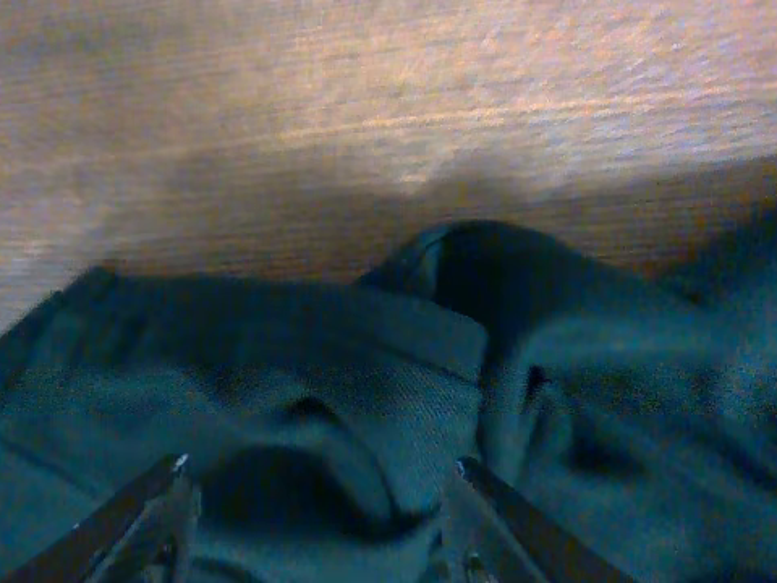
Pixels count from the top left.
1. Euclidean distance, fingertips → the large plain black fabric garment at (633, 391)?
The separation between the fingertips and the large plain black fabric garment at (633, 391) measures 100 millimetres.
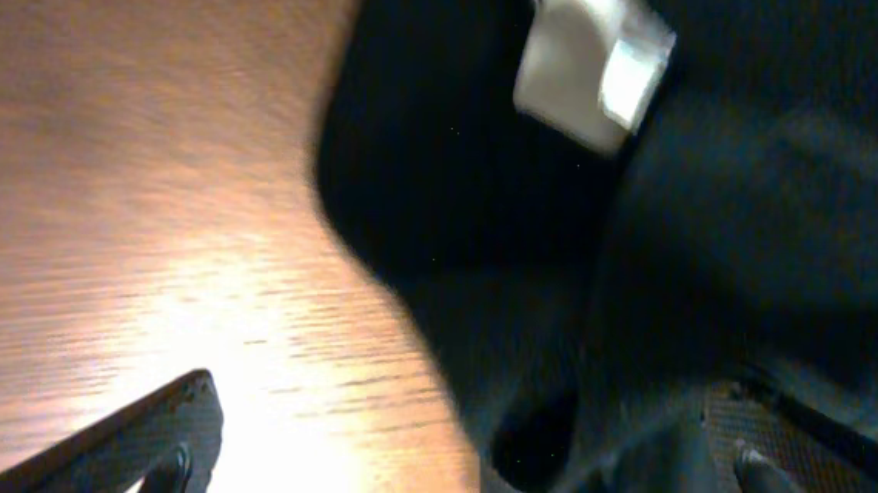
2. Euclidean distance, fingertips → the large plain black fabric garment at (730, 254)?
The separation between the fingertips and the large plain black fabric garment at (730, 254) measures 80 millimetres.
